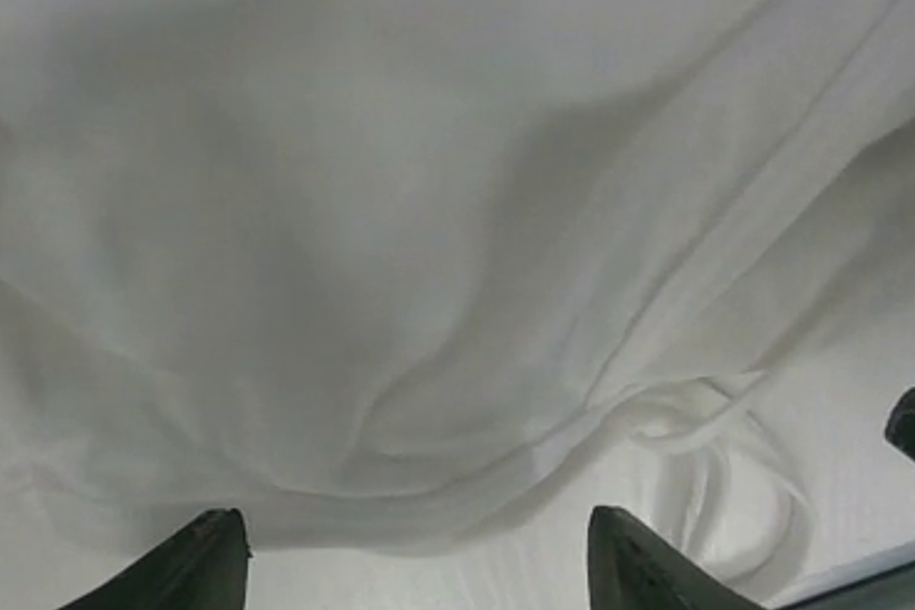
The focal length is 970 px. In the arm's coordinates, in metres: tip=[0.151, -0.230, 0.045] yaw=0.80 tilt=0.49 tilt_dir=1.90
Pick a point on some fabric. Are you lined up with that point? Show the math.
Fabric: pixel (353, 169)
Where the gripper would land: (374, 443)
Gap right in the picture ≈ -0.002 m
Gap up in the picture ≈ 0.050 m
Picture right, in the arm's axes = (cos(yaw), sin(yaw)) = (cos(0.80), sin(0.80)) = (0.697, 0.717)
Picture up, in the arm's axes = (-sin(yaw), cos(yaw)) = (-0.717, 0.697)
Move = gap right * picture right + gap up * picture up = -0.002 * (0.697, 0.717) + 0.050 * (-0.717, 0.697) = (-0.037, 0.033) m
Goal = tip + move = (0.151, -0.230) + (-0.037, 0.033) = (0.114, -0.197) m
Distance to move = sqrt((-0.037)^2 + 0.033^2) = 0.050 m
Lined up (within 0.02 m)? 0.050 >= 0.02, so no
